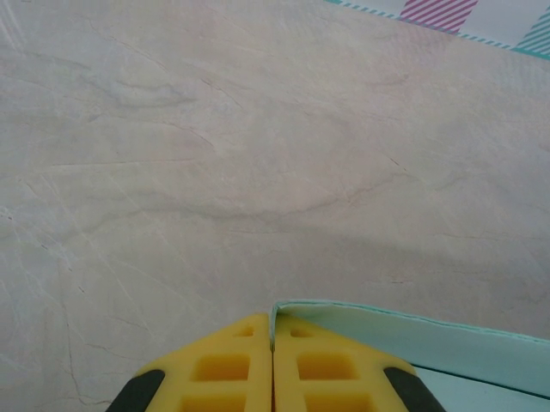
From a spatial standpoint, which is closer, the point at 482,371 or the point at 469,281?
the point at 482,371

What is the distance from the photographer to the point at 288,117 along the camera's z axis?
1.019 feet

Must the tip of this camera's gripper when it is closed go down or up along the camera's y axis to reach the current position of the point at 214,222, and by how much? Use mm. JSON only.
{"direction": "up", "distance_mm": 24}

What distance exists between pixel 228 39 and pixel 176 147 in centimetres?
16.0

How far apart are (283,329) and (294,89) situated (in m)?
0.291

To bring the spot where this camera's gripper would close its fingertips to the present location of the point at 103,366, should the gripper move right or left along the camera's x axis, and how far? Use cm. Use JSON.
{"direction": "left", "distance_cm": 9.2}

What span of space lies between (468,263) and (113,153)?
287 mm

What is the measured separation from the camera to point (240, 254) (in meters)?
0.232

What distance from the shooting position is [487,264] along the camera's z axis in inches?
10.32

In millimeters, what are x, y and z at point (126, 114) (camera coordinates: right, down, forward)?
(-120, -77, 280)

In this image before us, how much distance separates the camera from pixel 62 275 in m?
0.204

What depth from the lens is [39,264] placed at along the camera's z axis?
20.5cm

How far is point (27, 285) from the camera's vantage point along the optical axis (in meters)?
0.198

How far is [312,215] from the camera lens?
10.17 inches

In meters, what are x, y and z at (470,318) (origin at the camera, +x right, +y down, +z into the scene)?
(0.141, 0.079, 0.236)

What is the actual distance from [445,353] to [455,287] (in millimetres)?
149

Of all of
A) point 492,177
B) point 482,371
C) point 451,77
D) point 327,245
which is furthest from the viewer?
point 451,77

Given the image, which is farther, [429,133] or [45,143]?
[429,133]

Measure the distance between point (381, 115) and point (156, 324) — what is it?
0.275 meters

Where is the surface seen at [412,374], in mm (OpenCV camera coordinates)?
(26, 31, 61)

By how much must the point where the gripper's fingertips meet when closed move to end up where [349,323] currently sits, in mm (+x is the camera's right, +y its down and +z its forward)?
(23, 0, 9)

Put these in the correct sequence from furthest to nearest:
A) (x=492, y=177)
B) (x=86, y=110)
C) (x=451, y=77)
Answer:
1. (x=451, y=77)
2. (x=492, y=177)
3. (x=86, y=110)

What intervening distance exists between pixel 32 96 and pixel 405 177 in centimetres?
32.0

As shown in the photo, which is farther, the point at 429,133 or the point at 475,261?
the point at 429,133

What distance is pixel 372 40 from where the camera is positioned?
1.331 feet

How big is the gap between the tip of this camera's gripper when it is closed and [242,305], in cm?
12.5

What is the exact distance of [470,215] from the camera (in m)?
0.286
